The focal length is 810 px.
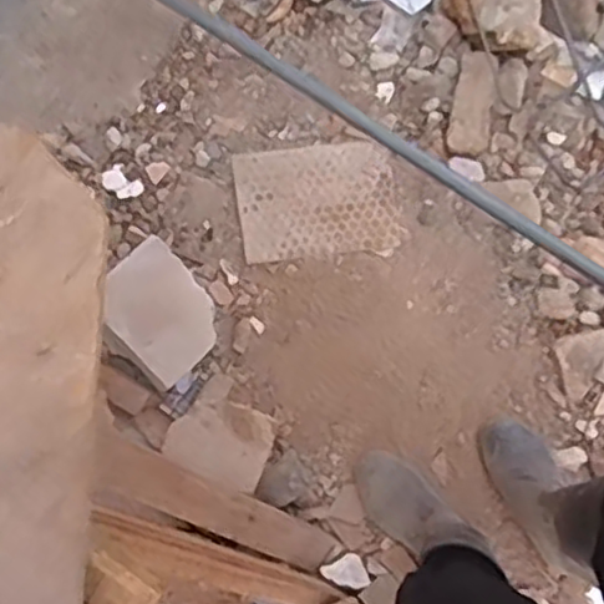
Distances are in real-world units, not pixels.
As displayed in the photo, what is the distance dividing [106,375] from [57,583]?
952 mm

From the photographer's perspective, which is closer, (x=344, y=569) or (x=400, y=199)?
(x=344, y=569)

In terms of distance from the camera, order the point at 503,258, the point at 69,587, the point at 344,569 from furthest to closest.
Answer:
the point at 503,258 > the point at 344,569 > the point at 69,587

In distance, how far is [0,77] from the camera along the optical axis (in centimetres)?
140.4

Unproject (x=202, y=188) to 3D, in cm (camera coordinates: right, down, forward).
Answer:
(-17.5, -19.7, 138.9)

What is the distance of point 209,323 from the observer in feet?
4.323

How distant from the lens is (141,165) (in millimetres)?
1387

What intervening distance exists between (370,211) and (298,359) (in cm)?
29.3

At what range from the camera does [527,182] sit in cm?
144.2

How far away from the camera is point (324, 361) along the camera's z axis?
1392mm

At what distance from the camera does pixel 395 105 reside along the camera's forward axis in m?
1.456

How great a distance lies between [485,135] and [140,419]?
2.490 ft

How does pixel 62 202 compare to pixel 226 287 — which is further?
pixel 226 287

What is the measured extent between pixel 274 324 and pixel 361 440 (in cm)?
24.4

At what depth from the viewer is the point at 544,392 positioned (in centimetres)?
140.1

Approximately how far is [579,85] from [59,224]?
1298 millimetres

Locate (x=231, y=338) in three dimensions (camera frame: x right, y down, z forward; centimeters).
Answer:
(-12.2, 6.1, 136.3)

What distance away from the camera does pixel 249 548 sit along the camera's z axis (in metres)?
1.189

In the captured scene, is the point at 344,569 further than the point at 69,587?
Yes

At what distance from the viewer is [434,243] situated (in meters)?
1.451

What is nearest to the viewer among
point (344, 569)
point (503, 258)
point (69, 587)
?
point (69, 587)

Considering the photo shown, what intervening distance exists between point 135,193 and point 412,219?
49.0cm

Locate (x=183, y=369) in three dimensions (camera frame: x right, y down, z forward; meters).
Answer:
(-0.190, 0.107, 1.272)
